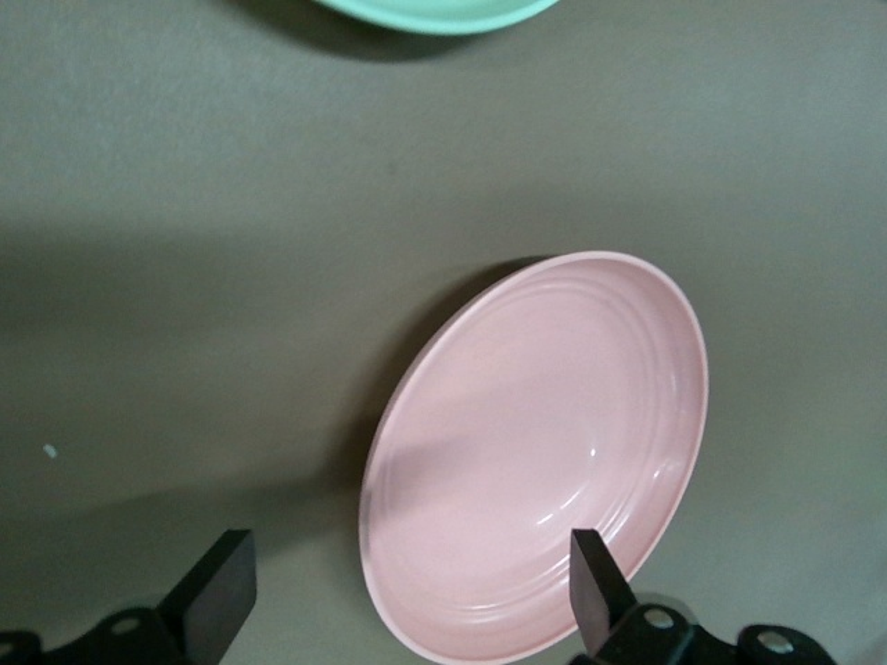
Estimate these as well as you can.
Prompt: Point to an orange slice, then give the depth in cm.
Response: No orange slice in view, so I can't say.

